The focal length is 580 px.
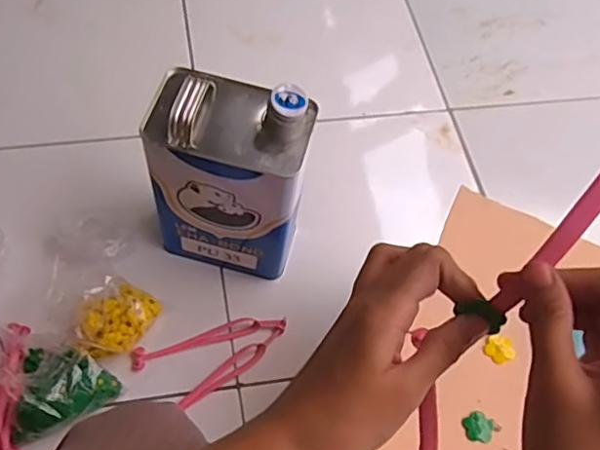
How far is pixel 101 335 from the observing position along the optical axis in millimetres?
655

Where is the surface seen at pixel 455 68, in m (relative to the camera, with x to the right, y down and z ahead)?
(0.250, -0.253, 0.983)

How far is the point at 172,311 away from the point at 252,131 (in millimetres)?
284

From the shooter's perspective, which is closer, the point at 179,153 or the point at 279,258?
the point at 179,153

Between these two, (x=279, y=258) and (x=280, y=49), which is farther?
(x=280, y=49)

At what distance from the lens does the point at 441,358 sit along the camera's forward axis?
26.2 centimetres

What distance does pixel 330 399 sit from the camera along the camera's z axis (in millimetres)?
252

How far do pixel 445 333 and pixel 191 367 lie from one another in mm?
482

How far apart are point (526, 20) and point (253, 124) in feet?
2.218

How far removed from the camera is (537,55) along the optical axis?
101.7 centimetres

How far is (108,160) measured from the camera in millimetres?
828

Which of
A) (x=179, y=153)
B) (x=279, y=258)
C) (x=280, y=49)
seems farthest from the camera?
(x=280, y=49)

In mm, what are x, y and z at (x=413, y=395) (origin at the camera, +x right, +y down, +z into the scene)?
(48, 75, 250)

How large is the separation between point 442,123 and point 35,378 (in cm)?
68.3

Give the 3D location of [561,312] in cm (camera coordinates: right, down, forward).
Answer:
(10.4, 3.6, 23.7)

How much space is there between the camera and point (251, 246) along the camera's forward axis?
0.713 meters

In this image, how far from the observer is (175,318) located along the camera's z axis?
742mm

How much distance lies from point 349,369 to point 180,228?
0.482m

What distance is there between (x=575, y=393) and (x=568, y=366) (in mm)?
10

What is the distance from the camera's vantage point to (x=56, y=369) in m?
0.607

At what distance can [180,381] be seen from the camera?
0.682m

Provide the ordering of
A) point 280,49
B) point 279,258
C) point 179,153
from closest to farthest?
1. point 179,153
2. point 279,258
3. point 280,49
